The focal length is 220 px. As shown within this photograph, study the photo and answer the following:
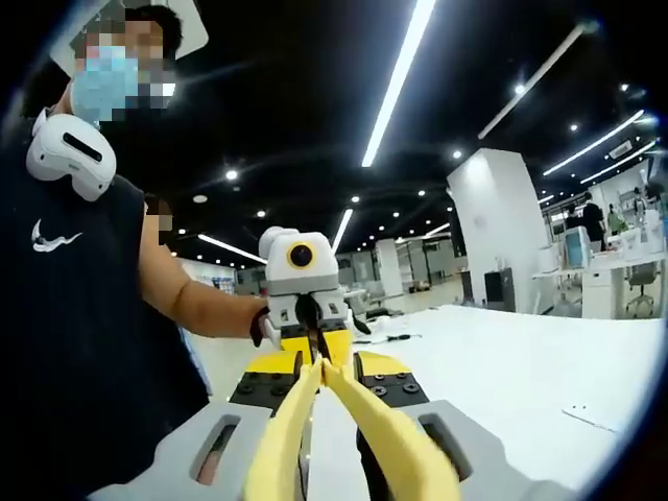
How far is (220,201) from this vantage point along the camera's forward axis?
3434 millimetres

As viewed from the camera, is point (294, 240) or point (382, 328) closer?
point (294, 240)

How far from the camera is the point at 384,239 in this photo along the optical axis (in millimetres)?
5303

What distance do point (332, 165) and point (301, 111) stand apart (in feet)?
3.637

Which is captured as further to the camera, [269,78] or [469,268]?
[469,268]

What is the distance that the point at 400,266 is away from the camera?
5.205 metres

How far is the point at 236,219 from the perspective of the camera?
3.871m

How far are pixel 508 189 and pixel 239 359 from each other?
4999mm

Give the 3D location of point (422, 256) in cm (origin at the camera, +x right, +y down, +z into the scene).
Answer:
(229.1, 1.7, 513.9)

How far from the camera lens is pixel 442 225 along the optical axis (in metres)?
4.828

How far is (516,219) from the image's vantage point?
6.826ft

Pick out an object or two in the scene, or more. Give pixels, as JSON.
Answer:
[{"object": "table", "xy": [511, 366]}]

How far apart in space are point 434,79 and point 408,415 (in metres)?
2.531

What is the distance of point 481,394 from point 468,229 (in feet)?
10.314

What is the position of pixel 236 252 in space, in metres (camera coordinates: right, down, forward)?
(-2.335, -0.088, 5.206)

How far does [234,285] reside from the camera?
18.166 feet

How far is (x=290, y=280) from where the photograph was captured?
0.739 ft

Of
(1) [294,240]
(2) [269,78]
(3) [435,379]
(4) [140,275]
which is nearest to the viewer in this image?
(1) [294,240]
